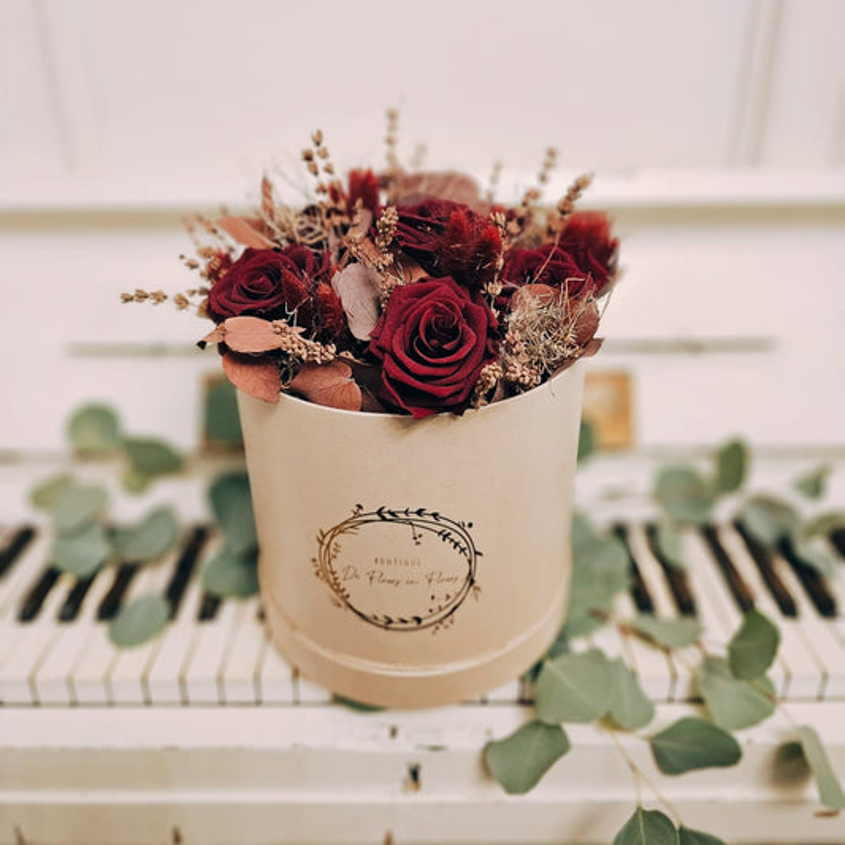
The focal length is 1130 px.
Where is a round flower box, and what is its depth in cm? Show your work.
Position in the image: (416, 541)
Endpoints: (260, 573), (571, 506)
Span in pixels = √((571 - 260)² + (573 - 506)²) = 318 px
Real span ≈ 17.7 cm
Depth = focal length × real span / span in pixels = 1130 × 17.7 / 318 = 62.9 cm
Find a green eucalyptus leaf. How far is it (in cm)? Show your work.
Position in the image: (693, 747)
Endpoints: (652, 749), (737, 745)
Span in pixels = √((737 - 652)² + (749 - 745)²) = 85 px
Real span ≈ 5.2 cm
Depth = focal length × real span / span in pixels = 1130 × 5.2 / 85 = 69.1 cm
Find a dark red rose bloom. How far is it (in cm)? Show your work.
Position in the image: (433, 346)
Endpoints: (414, 416), (451, 278)
Span in pixels = √((451 - 414)² + (416 - 278)²) = 143 px
Real span ≈ 7.1 cm
Depth = focal length × real span / span in pixels = 1130 × 7.1 / 143 = 56.1 cm
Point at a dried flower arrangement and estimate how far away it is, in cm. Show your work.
Position in the image: (398, 287)
Endpoints: (122, 297), (612, 282)
Span in pixels = √((612 - 122)² + (297 - 282)²) = 490 px
Real span ≈ 25.8 cm
Depth = focal length × real span / span in pixels = 1130 × 25.8 / 490 = 59.5 cm
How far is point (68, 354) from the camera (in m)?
0.852
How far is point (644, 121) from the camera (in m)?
0.830
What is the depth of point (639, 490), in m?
0.870
